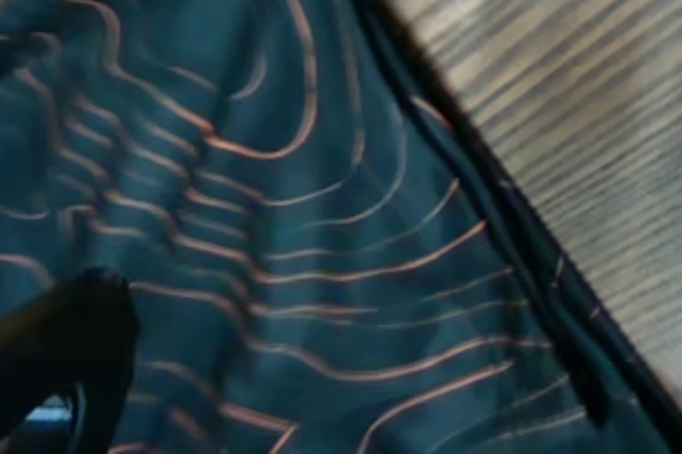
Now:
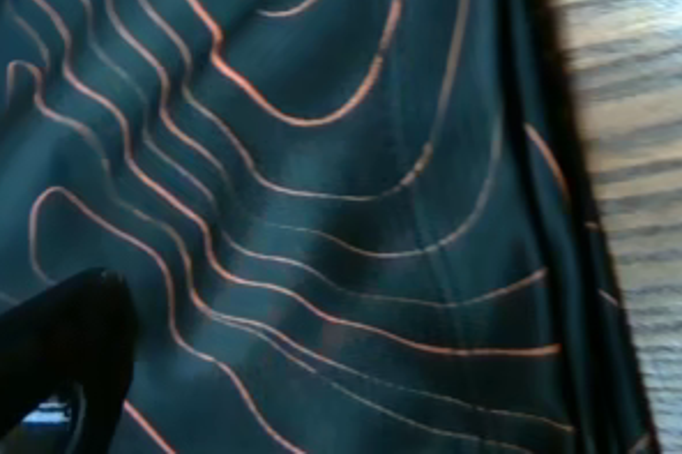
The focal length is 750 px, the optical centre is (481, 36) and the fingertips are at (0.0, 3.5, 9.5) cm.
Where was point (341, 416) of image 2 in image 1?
[380, 342]
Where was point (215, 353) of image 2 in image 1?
[284, 342]
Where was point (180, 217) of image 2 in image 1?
[225, 259]
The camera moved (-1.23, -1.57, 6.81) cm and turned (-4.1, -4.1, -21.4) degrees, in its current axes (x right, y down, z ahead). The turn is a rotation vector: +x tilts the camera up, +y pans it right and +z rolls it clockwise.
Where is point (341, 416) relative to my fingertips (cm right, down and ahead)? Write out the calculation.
In image 1: (380, 342)
Lens distortion: small
With the camera's turn undone = (380, 342) rotated by (4.1, 4.1, 21.4) degrees = (344, 233)
Parallax in y = 233 - 416 = -183 px
Pixels from centre = 233 - 36 = 197 px
Depth = (focal length * move down - pixels from centre * move ahead) / parallax = (750 * (-1.57) - 197 * 6.81) / (-183) = (-1177.5 - 1341.57) / (-183) = -2519.07 / (-183) = 13.8 cm
Right of the camera = (x - centre x) * depth / focal length = (341 - 481) * 13.8 / 750 = -2.6 cm
Down from the camera = (y - centre y) * depth / focal length = (416 - 36) * 13.8 / 750 = 7.0 cm
From the fingertips = (right, down, depth) - fingertips = (-2.6, 7.0, 13.8) - (0.0, 3.5, 9.5) = (-2.6, 3.5, 4.3) cm
If I closed now, would that point be between the fingertips? no
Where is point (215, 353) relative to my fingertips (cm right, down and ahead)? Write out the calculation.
In image 1: (284, 342)
Lens distortion: small
With the camera's turn undone = (284, 342) rotated by (4.1, 4.1, 21.4) degrees = (259, 198)
Parallax in y = 198 - 353 = -155 px
Pixels from centre = 198 - 36 = 162 px
Depth = (focal length * move down - pixels from centre * move ahead) / parallax = (750 * (-1.57) - 162 * 6.81) / (-155) = (-1177.5 - 1103.22) / (-155) = -2280.72 / (-155) = 14.7 cm
Right of the camera = (x - centre x) * depth / focal length = (215 - 481) * 14.7 / 750 = -5.2 cm
Down from the camera = (y - centre y) * depth / focal length = (353 - 36) * 14.7 / 750 = 6.2 cm
From the fingertips = (right, down, depth) - fingertips = (-5.2, 6.2, 14.7) - (0.0, 3.5, 9.5) = (-5.2, 2.7, 5.2) cm
If I closed now, would that point be between the fingertips? no
